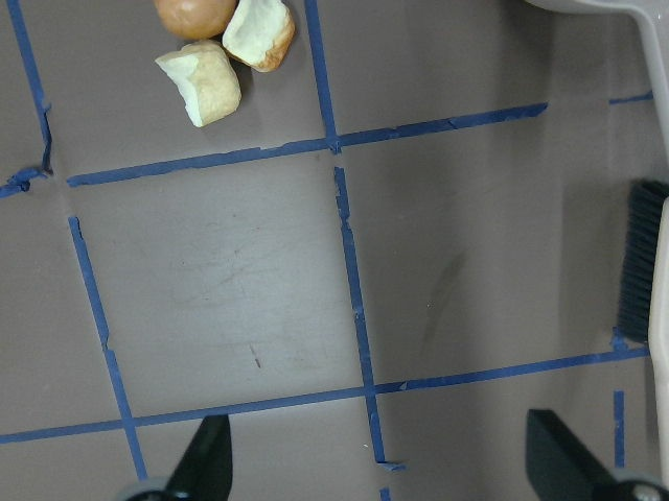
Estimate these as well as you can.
[request] Can you tell if pixel (335,358) is more than 0.7 m away from the camera?
[reply] no
[request] Can you tell if pixel (477,157) is more than 0.6 m away from the camera?
[reply] no
[request] Can you tell if pixel (385,302) is more than 0.9 m away from the camera?
[reply] no
[request] Can you tell if pixel (570,26) is more than 0.2 m away from the camera?
[reply] yes
[request] Can you tell if pixel (22,266) is more than 0.2 m away from the camera?
[reply] yes
